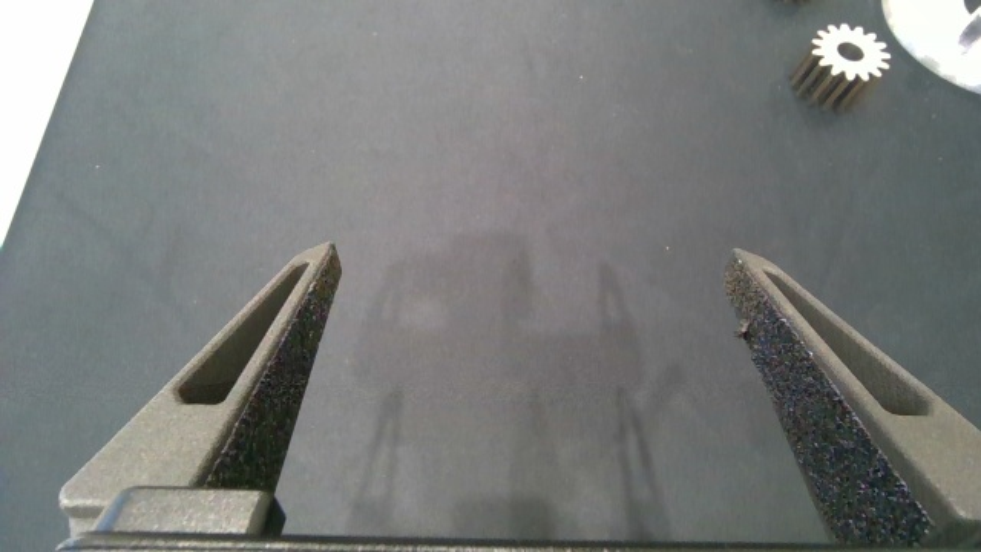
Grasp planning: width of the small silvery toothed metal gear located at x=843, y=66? 3.8 centimetres
